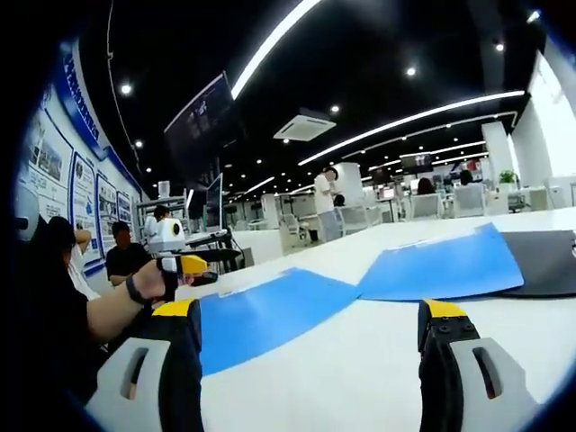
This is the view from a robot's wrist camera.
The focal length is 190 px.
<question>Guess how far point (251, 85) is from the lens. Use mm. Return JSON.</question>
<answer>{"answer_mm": 2227}</answer>
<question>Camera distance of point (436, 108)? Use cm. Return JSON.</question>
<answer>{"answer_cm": 298.8}</answer>
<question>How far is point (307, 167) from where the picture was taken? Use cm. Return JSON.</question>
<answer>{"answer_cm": 550.8}</answer>
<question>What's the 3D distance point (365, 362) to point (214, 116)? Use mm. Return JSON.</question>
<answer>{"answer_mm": 945}</answer>
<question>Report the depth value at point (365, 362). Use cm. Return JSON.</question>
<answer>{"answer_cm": 15.9}</answer>
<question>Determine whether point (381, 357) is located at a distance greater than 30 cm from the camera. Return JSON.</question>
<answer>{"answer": false}</answer>
